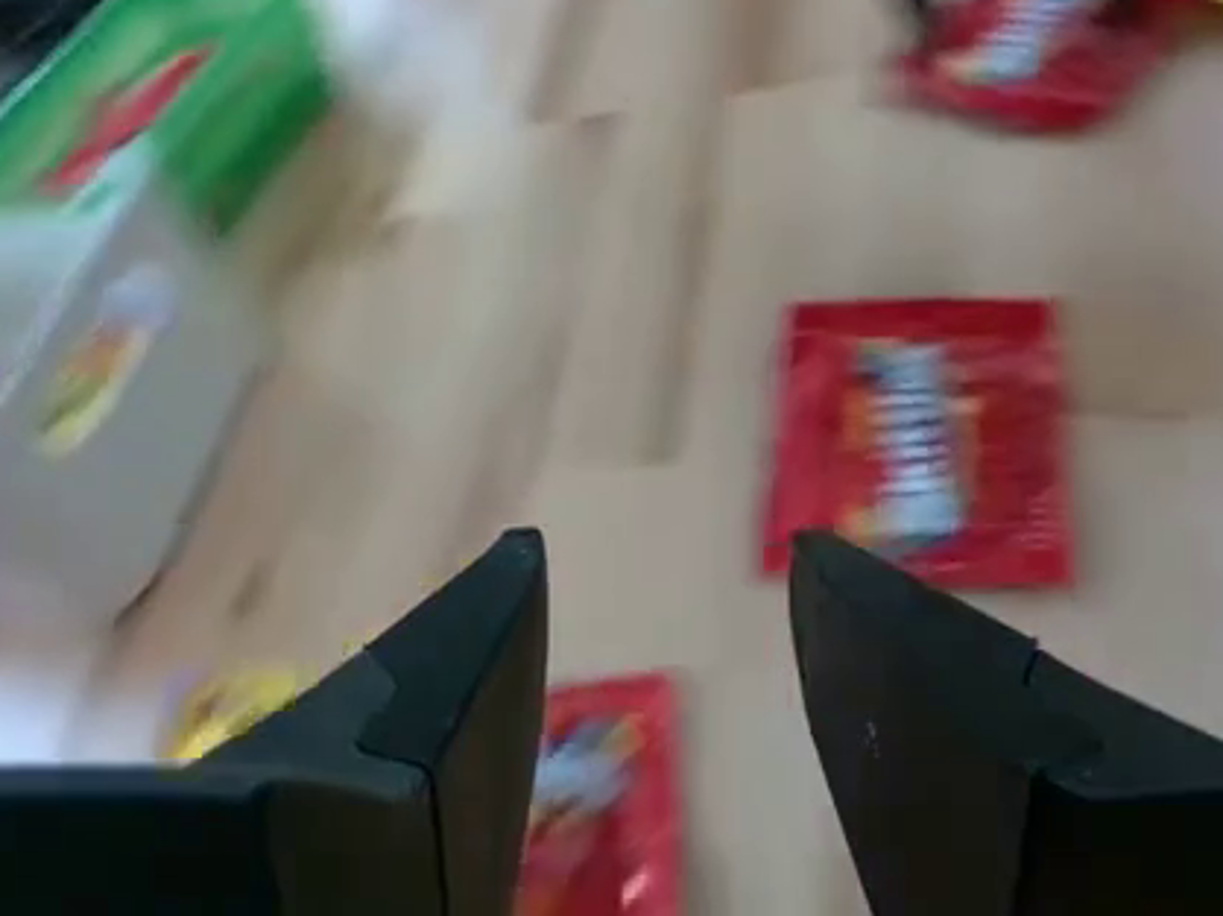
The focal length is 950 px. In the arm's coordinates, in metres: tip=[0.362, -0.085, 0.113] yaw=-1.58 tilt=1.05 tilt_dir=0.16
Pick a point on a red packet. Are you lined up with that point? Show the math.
Red packet: pixel (923, 440)
Where the gripper would land if lowered straight down: (790, 836)
Offset right in the picture ≈ 0.045 m
Offset up in the picture ≈ 0.085 m
Picture right, in the arm's axes = (cos(yaw), sin(yaw)) = (cos(-1.58), sin(-1.58)) = (-0.009, -1.000)
Picture up, in the arm's axes = (-sin(yaw), cos(yaw)) = (1.000, -0.009)
Move = offset right × picture right + offset up × picture up = 0.045 × (-0.009, -1.000) + 0.085 × (1.000, -0.009) = (0.085, -0.046) m
New position = tip + move = (0.362, -0.085) + (0.085, -0.046) = (0.447, -0.131) m
Length of the move = √(0.085² + (-0.046)²) = 0.097 m
Lined up (within 0.02 m)? 0.097 ≥ 0.02, so no
